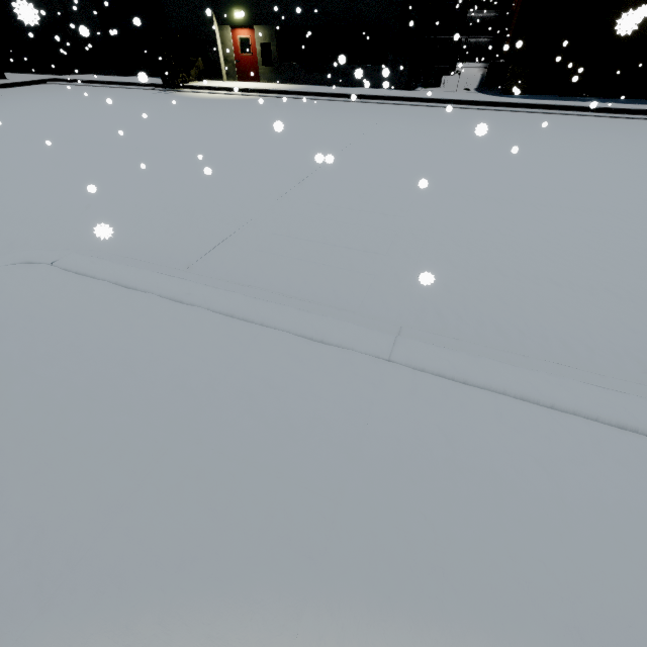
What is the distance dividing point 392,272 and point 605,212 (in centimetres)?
458

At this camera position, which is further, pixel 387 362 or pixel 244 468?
pixel 387 362

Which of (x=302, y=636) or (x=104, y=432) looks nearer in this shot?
(x=302, y=636)

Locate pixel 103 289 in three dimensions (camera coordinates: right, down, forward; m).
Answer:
(-2.49, -0.38, 3.66)

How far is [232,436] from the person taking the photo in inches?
91.6

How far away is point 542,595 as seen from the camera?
1676 millimetres

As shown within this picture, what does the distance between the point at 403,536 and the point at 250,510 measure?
92 centimetres

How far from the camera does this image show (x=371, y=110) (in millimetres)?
13391

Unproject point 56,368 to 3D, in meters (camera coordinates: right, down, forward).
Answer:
(-2.31, 0.39, 2.80)

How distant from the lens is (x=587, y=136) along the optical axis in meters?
10.0

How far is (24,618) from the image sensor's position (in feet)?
5.29

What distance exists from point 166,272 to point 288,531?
3561mm

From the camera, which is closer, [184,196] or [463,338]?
[463,338]

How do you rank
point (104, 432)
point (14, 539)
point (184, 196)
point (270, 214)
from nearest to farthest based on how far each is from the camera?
point (14, 539), point (104, 432), point (270, 214), point (184, 196)

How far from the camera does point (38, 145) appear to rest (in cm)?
944

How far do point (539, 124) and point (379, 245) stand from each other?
10.9 m

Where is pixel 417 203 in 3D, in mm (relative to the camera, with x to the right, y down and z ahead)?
(1783, -2284, 6168)

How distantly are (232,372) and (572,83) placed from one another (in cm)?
1972

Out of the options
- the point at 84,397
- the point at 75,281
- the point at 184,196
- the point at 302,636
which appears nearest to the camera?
the point at 302,636

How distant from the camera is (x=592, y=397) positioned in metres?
2.52

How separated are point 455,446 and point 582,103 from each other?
17274mm

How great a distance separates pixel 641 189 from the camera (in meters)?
6.69

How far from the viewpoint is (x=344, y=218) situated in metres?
5.68
